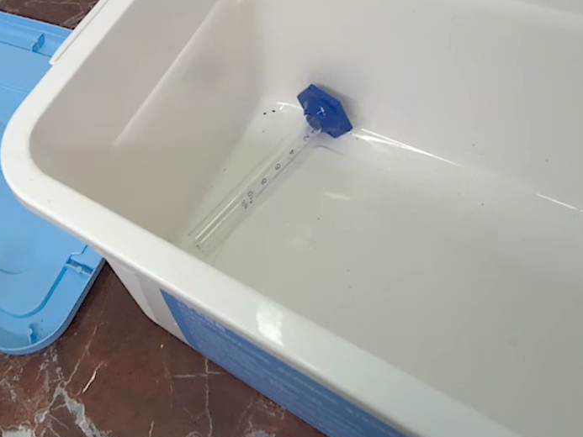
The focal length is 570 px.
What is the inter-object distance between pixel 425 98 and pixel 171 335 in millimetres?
211

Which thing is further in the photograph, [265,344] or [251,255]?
[251,255]

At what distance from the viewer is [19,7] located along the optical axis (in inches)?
19.66

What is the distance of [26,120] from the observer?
0.721 feet

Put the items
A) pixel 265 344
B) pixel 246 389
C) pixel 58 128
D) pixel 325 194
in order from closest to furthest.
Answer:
pixel 265 344, pixel 58 128, pixel 246 389, pixel 325 194

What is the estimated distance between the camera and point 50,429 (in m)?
0.329

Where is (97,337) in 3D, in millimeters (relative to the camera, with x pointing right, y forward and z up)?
(-125, 356, -72)

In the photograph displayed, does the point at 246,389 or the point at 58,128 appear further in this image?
the point at 246,389

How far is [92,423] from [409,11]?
290mm

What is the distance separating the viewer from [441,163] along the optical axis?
0.418 m

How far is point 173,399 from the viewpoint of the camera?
343 millimetres

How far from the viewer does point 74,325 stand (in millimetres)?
358

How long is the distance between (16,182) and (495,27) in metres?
0.261

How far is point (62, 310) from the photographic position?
357 mm

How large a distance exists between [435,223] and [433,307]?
0.169 feet

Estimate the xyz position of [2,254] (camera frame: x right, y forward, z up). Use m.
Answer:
(-0.203, 0.372, -0.026)

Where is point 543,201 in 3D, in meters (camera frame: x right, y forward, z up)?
(0.145, 0.406, 0.013)

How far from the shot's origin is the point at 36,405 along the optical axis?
1.097 ft

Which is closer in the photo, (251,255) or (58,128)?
(58,128)

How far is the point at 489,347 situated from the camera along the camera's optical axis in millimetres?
366

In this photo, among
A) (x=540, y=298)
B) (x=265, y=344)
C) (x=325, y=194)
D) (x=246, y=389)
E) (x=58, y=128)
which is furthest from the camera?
(x=325, y=194)

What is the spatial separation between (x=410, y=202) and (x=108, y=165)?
208 millimetres

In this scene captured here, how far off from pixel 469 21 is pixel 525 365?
175 millimetres
